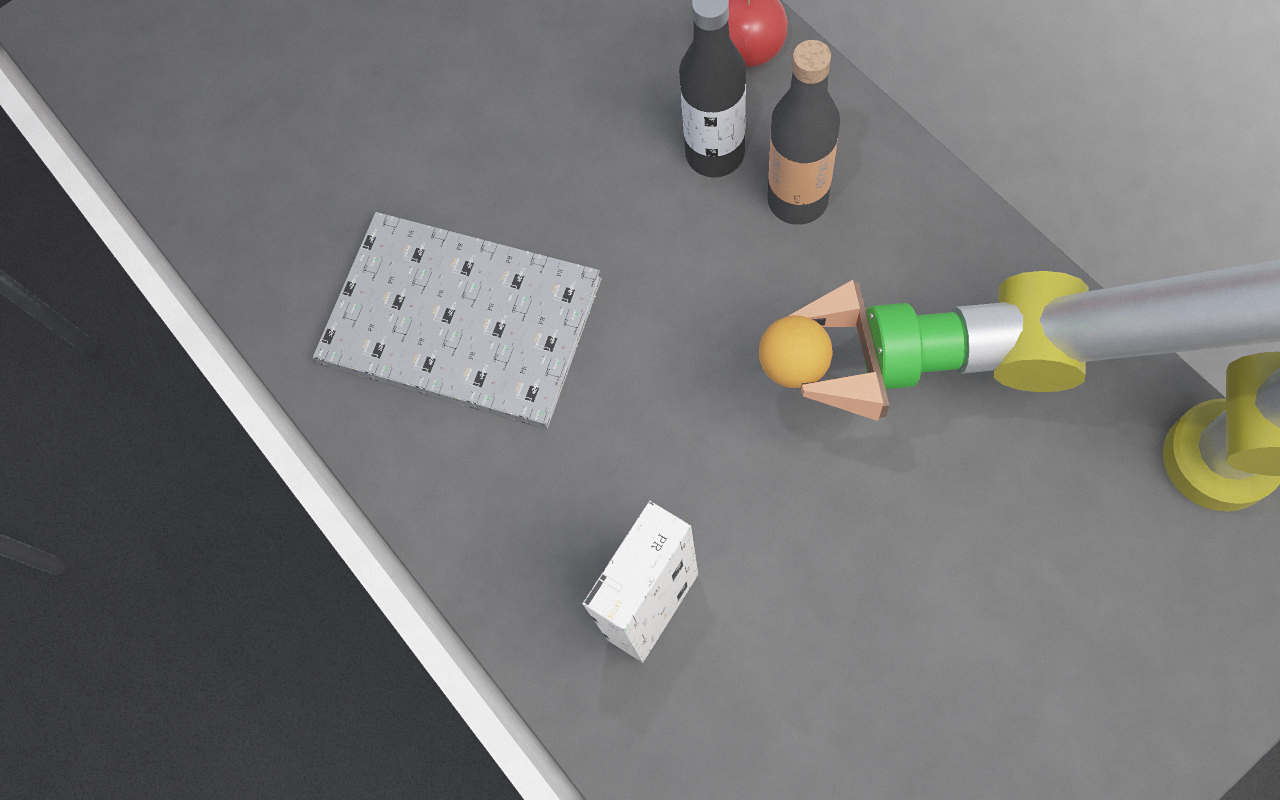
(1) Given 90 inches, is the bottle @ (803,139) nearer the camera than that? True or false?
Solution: True.
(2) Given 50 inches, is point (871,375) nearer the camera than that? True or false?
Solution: True.
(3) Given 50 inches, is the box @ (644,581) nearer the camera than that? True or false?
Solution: True.
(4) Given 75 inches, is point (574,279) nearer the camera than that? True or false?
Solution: True.
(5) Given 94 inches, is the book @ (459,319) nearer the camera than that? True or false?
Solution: True.
